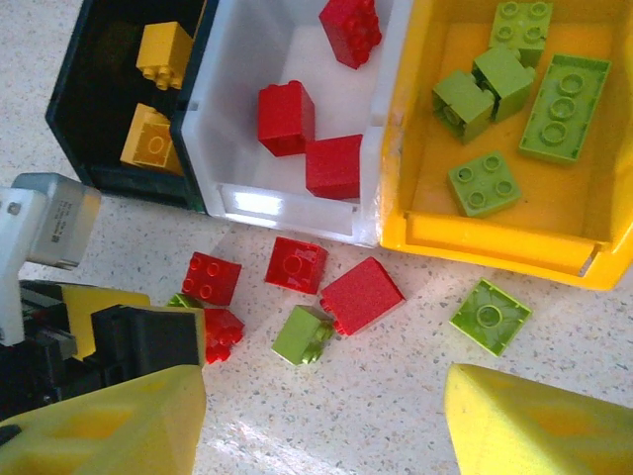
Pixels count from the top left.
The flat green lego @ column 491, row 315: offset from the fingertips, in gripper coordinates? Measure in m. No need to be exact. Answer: Go 0.09 metres to the right, 0.06 metres down and 0.11 metres forward.
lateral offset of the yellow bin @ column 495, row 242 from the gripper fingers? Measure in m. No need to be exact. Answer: It's 0.09 metres to the right.
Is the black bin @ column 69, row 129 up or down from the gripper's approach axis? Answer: In the tool frame, the vertical direction toward the black bin @ column 69, row 129 is up.
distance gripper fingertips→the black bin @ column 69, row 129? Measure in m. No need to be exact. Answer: About 0.29 metres.
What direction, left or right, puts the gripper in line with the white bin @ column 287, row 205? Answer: Looks like left.
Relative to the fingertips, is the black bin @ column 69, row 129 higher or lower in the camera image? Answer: The black bin @ column 69, row 129 is higher in the camera image.
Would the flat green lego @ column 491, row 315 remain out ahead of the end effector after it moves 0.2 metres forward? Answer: Nope
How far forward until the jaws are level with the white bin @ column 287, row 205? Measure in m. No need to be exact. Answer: About 0.16 metres along the axis.
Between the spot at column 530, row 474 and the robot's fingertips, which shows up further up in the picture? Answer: The robot's fingertips are further up in the picture.
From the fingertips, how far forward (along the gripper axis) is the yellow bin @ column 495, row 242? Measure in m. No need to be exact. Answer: Something like 0.11 metres.
